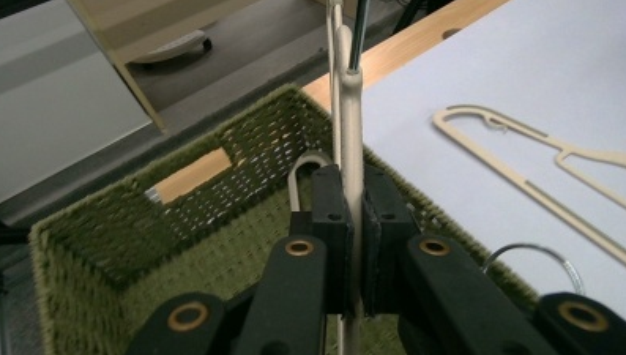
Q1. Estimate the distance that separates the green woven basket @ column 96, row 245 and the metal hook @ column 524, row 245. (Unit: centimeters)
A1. 40.2 cm

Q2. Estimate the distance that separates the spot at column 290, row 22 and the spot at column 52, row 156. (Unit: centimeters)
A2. 131.7 cm

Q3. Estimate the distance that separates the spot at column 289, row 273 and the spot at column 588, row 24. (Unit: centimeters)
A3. 67.5 cm

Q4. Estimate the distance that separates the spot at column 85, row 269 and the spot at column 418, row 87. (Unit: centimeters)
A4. 45.3 cm

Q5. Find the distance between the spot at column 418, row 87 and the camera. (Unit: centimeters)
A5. 48.9 cm

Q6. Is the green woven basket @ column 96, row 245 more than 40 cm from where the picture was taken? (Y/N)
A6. N

